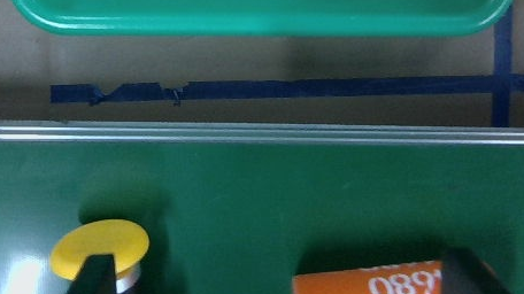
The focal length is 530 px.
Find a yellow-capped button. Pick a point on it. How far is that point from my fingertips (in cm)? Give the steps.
Where the fingertips would meet: at (274, 262), depth ~ 16.0 cm
Yellow-capped button: at (120, 237), depth ~ 22.0 cm
Forward = object depth - fingertip depth = 22.0 - 16.0 = 6.0 cm
Right of the fingertips ~ -5.9 cm
Down from the fingertips ~ 1.1 cm
Straight-line distance = sqrt(forward**2 + right**2 + down**2) = sqrt(6.0**2 + (-5.9)**2 + 1.1**2) = 8.5 cm
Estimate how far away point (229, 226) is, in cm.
23.3
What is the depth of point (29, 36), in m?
0.286
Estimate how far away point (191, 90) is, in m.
0.293
